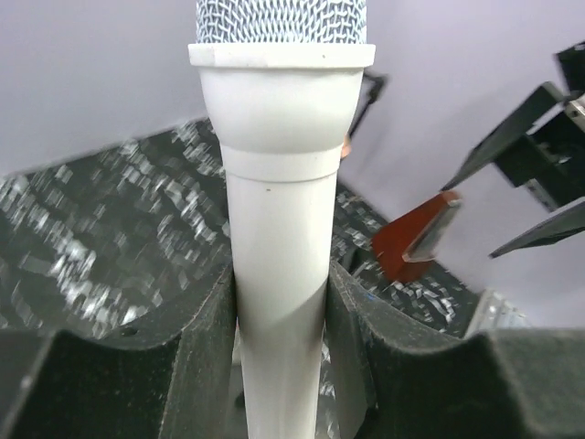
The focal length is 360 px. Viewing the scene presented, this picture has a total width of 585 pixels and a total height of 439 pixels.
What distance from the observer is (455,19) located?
639 millimetres

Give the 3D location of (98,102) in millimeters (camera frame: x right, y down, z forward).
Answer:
(-326, -208, 616)

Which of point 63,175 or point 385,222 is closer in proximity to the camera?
point 63,175

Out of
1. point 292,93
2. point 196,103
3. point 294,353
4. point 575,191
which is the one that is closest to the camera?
point 292,93

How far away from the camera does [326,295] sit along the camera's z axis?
125 millimetres

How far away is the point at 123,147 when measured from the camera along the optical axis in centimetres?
70.1

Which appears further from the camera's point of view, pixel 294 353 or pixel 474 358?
pixel 294 353

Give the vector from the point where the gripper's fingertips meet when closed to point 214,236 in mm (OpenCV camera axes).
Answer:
(-126, 7, 492)

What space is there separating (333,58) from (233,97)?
0.98 inches

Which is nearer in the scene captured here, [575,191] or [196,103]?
[575,191]

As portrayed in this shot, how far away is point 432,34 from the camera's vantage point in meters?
0.671

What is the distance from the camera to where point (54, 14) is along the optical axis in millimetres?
476

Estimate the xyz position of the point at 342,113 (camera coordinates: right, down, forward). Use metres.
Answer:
(0.014, -0.028, 0.092)

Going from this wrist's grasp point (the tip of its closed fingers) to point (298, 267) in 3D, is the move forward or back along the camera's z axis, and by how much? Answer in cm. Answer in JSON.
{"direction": "back", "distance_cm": 3.8}

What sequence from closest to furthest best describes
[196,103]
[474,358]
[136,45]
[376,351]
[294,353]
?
[474,358] → [376,351] → [294,353] → [136,45] → [196,103]

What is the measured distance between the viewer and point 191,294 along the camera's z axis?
0.100 meters

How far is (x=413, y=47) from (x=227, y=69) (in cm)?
73.8

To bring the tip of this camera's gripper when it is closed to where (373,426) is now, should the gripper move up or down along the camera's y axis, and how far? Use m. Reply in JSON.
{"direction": "down", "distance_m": 0.024}

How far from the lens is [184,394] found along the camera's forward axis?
65mm

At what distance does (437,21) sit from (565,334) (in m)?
0.776

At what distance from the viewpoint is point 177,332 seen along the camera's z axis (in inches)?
2.82

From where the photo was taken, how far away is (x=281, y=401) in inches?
5.25

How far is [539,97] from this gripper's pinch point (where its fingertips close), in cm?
29.2

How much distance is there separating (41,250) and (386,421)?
0.586 m

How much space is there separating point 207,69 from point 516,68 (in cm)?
71.1

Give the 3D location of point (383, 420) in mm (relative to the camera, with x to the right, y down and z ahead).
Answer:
(18, 37, 66)

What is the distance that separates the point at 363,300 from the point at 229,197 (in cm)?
5.0
